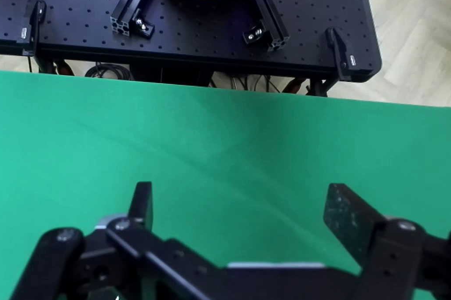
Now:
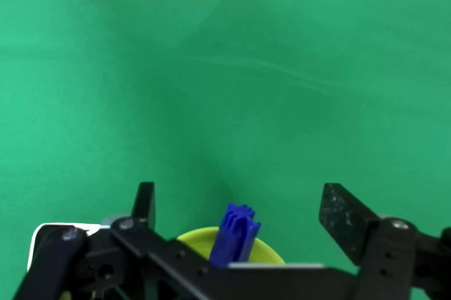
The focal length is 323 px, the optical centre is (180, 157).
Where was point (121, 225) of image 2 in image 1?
on the gripper
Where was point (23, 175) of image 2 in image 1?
[78, 217]
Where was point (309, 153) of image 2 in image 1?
hidden
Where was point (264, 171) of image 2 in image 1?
hidden
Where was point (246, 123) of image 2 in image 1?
[228, 232]
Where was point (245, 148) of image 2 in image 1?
[219, 250]
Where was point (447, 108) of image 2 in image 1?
hidden
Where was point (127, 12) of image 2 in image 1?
[183, 121]
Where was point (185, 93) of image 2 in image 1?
[196, 196]
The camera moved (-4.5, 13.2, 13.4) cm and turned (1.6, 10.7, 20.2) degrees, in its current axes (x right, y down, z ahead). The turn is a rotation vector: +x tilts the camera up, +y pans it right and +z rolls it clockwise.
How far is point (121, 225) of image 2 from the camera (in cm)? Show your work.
Match in image 1: it moves with the camera, so can't triangulate
Depth ~ 11.5 cm
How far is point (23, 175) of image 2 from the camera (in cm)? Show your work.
Match in image 1: (78, 217)
Lens distortion: small
Corrected for the turn = (78, 217) rotated by (-1.6, -10.7, -20.2) degrees = (39, 276)
Parallax in y = 276 - 175 = 101 px
Pixels from centre = 276 - 157 = 119 px
Depth = (focal length * move down - pixels from centre * move ahead) / parallax = (323 * 13.2 - 119 * 13.4) / 101 = (4263.6 - 1594.6) / 101 = 2669 / 101 = 26.4 cm
